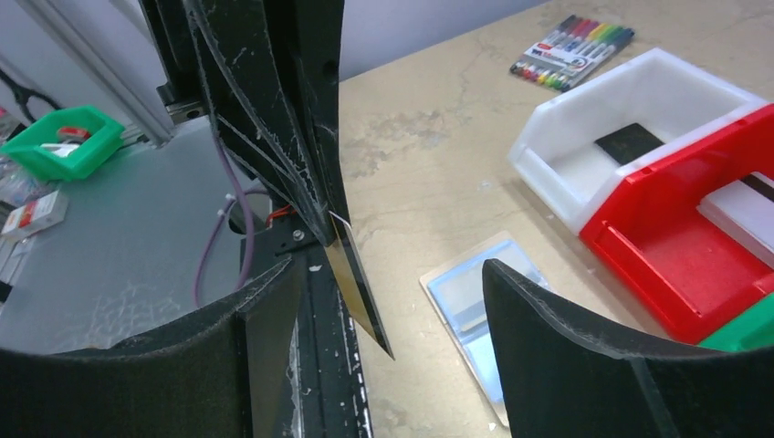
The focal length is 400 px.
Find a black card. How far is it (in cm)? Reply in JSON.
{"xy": [630, 141], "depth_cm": 43.0}
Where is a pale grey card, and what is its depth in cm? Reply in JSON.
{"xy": [744, 210], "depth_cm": 33.4}
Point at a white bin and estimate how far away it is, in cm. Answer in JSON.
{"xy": [548, 132], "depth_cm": 41.0}
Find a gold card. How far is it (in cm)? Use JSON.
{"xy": [359, 278], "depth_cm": 19.3}
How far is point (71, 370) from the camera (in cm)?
4.5
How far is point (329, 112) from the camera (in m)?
0.17
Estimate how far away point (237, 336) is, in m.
0.09
